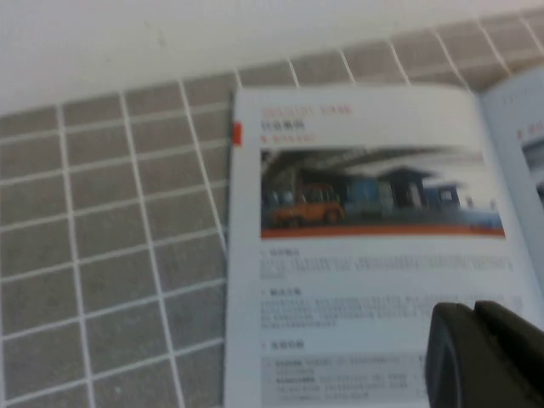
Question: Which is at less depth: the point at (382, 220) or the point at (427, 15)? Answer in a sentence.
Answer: Out of the point at (382, 220) and the point at (427, 15), closest to the camera is the point at (382, 220).

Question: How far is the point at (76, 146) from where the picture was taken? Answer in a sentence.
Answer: Along the camera's viewing axis, the point at (76, 146) is 44.2 cm out.

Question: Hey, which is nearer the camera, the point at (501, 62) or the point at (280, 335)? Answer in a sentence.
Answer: Of the two, the point at (501, 62) and the point at (280, 335), the one nearest the camera is the point at (280, 335).

